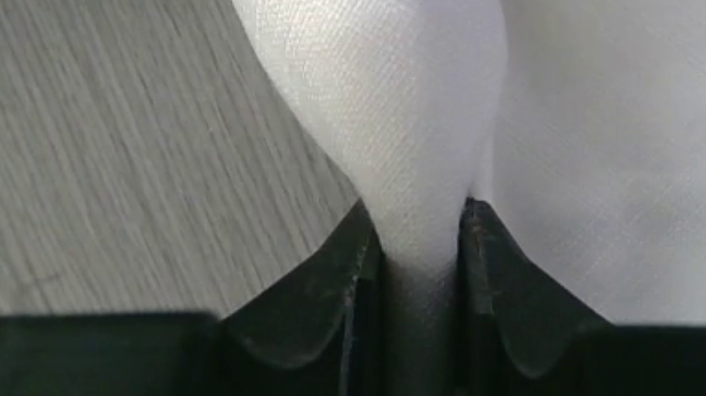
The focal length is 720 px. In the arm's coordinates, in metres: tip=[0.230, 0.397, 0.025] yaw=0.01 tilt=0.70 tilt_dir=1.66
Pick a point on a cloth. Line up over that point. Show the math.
Cloth: at (625, 2)
Where the gripper would land: (428, 217)
Offset right in the picture ≈ 0.039 m
Offset up in the picture ≈ 0.044 m
Picture right, in the arm's axes = (cos(yaw), sin(yaw)) = (cos(0.01), sin(0.01)) = (1.000, 0.010)
Picture up, in the arm's axes = (-sin(yaw), cos(yaw)) = (-0.010, 1.000)
Move = offset right × picture right + offset up × picture up = 0.039 × (1.000, 0.010) + 0.044 × (-0.010, 1.000) = (0.039, 0.044) m
Target = tip + move = (0.230, 0.397) + (0.039, 0.044) = (0.269, 0.441) m
Length of the move = √(0.039² + 0.044²) = 0.059 m
Already lined up (within 0.02 m)? 0.059 ≥ 0.02, so no
